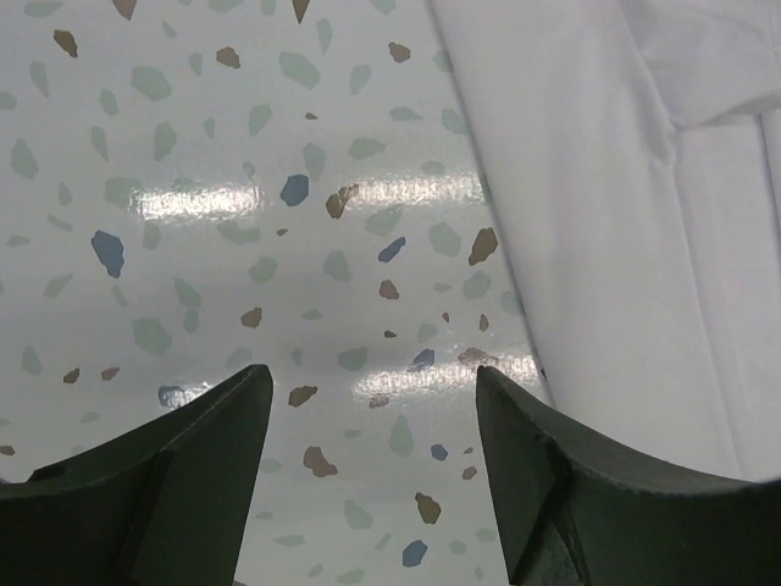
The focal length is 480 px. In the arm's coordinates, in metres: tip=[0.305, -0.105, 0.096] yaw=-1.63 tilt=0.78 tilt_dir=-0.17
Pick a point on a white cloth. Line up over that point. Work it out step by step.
White cloth: pixel (614, 109)
Where the gripper would land: (359, 334)
Offset right in the picture ≈ 0.129 m
Offset up in the picture ≈ 0.115 m
Picture right, in the arm's axes = (cos(yaw), sin(yaw)) = (cos(-1.63), sin(-1.63)) = (-0.059, -0.998)
Picture up, in the arm's axes = (-sin(yaw), cos(yaw)) = (0.998, -0.059)
Move = offset right * picture right + offset up * picture up = 0.129 * (-0.059, -0.998) + 0.115 * (0.998, -0.059) = (0.107, -0.136) m
Goal = tip + move = (0.305, -0.105) + (0.107, -0.136) = (0.412, -0.241) m
Distance to move = sqrt(0.107^2 + (-0.136)^2) = 0.173 m
Lined up already (within 0.02 m)? 0.173 >= 0.02, so no
